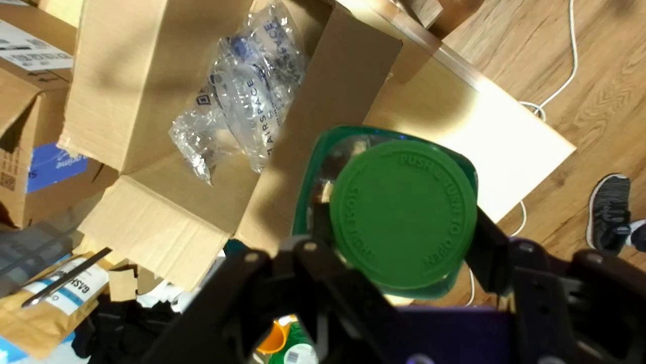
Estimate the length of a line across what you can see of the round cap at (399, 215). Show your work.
Real size: about 5.6 cm
Edges: (333, 186), (469, 246)
Size in the image = sqrt((469 - 333)^2 + (246 - 186)^2) = 149 px
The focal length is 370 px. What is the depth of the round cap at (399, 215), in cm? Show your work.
Depth = focal length * real size / size in the image = 370 * 5.6 / 149 = 13.9 cm
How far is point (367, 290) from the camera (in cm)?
9.4
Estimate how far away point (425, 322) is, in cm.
9.1
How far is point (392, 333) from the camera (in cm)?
7.7
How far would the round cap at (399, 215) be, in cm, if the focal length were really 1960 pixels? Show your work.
Depth = focal length * real size / size in the image = 1960 * 5.6 / 149 = 73.7 cm
